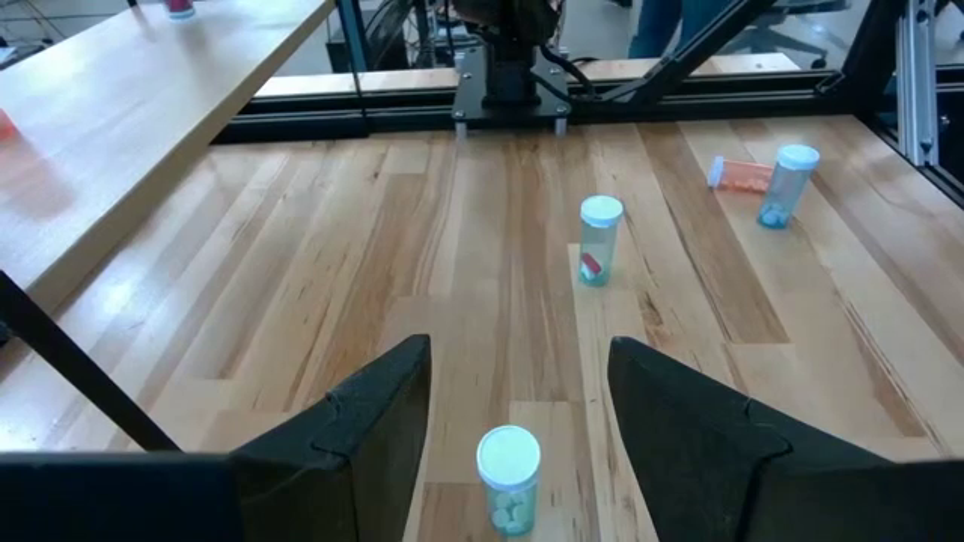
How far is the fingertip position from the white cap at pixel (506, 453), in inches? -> 4.1 in in a straight line.
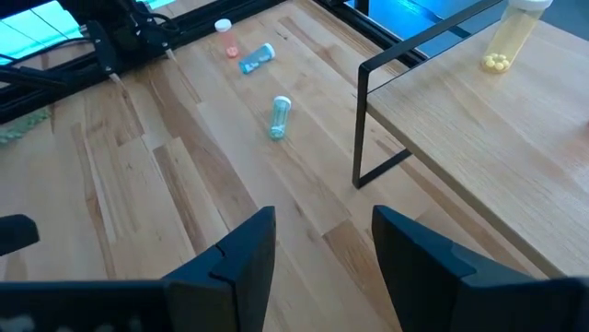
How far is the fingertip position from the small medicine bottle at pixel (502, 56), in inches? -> 9.3 in in a straight line.
